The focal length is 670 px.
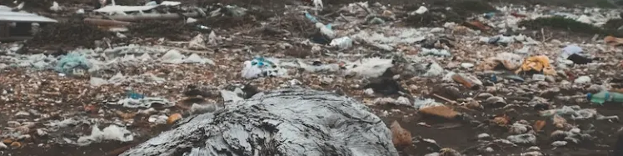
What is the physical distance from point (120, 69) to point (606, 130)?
3.57 meters

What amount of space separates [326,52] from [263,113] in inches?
184

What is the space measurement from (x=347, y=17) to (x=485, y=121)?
688 cm

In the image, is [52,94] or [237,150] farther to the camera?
[52,94]

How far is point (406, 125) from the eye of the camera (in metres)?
4.02

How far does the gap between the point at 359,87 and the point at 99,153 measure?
2291 millimetres

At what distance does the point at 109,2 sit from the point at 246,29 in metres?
3.28

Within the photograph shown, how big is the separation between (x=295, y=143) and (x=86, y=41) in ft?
16.7

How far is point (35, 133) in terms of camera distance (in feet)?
11.7

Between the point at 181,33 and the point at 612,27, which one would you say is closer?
the point at 181,33

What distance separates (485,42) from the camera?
8.14 meters

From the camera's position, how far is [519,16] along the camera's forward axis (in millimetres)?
11732

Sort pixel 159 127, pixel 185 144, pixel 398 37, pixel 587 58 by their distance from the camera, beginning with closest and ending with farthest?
pixel 185 144, pixel 159 127, pixel 587 58, pixel 398 37

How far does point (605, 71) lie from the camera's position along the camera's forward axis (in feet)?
19.9

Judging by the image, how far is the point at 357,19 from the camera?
10655mm

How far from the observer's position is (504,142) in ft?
11.8

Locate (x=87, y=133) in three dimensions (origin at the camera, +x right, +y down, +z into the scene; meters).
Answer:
(-1.23, 0.30, 3.67)

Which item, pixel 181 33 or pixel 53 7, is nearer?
pixel 181 33

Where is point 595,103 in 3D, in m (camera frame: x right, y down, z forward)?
(1.94, 0.18, 4.58)

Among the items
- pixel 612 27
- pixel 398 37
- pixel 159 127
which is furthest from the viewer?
pixel 612 27

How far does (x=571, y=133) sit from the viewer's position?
365 cm

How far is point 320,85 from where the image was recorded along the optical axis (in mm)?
5203

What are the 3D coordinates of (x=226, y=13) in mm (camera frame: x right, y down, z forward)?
(-1217, -924, 9547)
